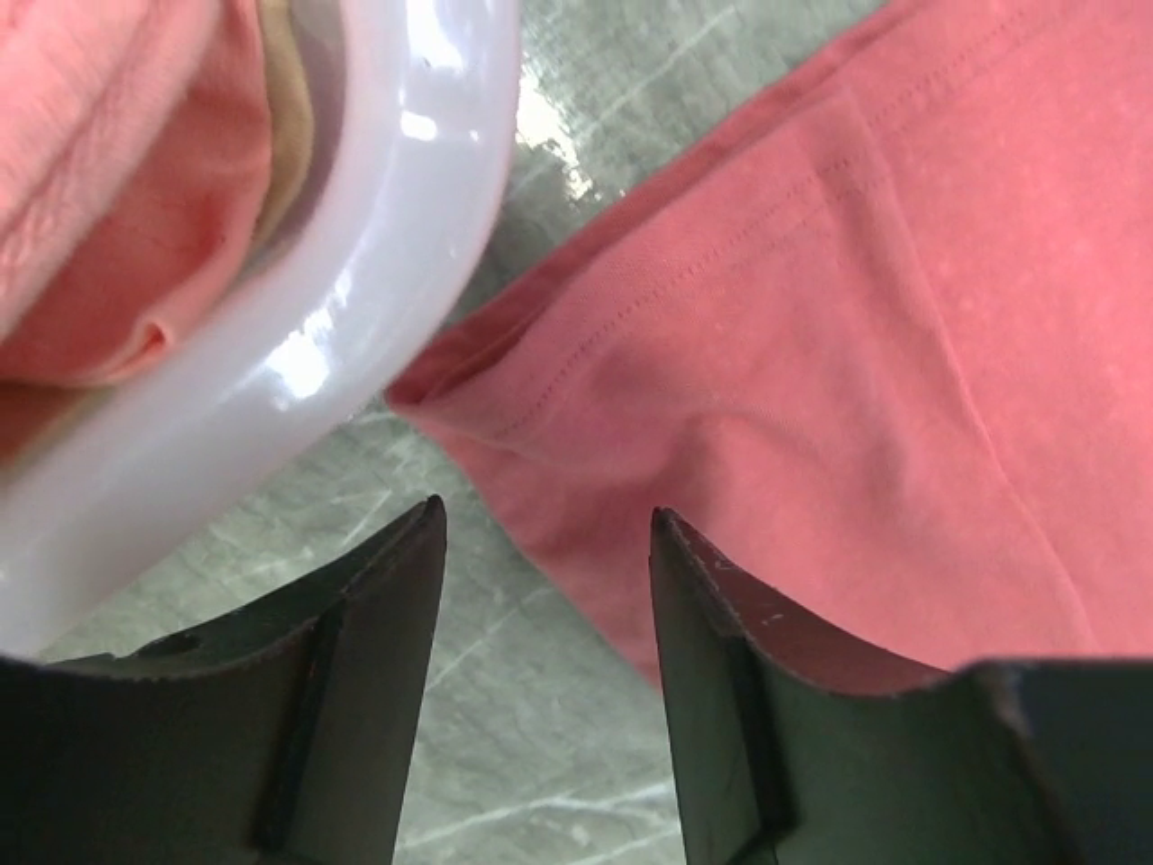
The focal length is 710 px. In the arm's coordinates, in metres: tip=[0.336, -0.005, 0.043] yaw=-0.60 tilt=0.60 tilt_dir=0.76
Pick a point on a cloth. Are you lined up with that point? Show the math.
Cloth: pixel (851, 341)
Where the gripper would land if it went straight down: (534, 473)
Error right in the image: about 0.079 m
Error up in the image: about 0.033 m
Image right, in the arm's axes = (cos(yaw), sin(yaw)) = (cos(-0.60), sin(-0.60)) = (0.825, -0.565)
Image up, in the arm's axes = (-sin(yaw), cos(yaw)) = (0.565, 0.825)
Move = error right * image right + error up * image up = 0.079 * (0.825, -0.565) + 0.033 * (0.565, 0.825) = (0.084, -0.017) m
Target = tip + move = (0.336, -0.005) + (0.084, -0.017) = (0.420, -0.022) m
Length of the move = sqrt(0.084^2 + (-0.017)^2) = 0.086 m
Lined up (within 0.02 m)? 0.086 >= 0.02, so no
